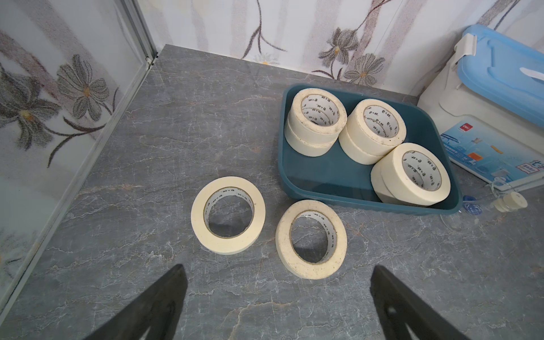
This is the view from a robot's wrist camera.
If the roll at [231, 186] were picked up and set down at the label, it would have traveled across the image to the right.
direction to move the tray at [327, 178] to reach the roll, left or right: left
